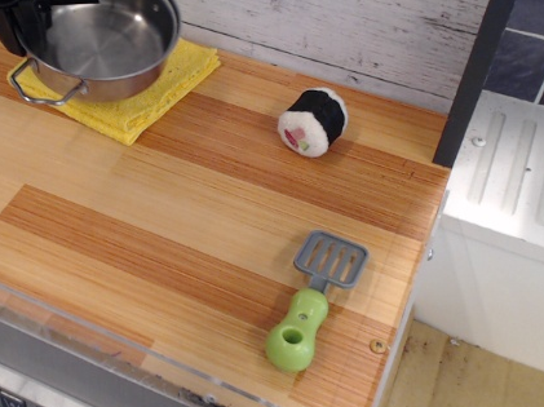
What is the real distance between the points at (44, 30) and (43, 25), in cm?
0.6
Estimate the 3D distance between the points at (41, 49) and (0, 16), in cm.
3.7
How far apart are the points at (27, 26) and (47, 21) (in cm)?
1.2
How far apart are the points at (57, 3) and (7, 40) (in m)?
0.04
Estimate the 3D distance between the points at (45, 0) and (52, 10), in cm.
2.9
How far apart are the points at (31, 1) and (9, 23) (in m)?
0.03
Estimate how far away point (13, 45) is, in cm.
48.2
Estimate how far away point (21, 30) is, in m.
0.49
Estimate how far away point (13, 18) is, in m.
0.48
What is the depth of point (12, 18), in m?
0.48
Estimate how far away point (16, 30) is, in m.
0.48
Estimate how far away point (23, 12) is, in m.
0.45
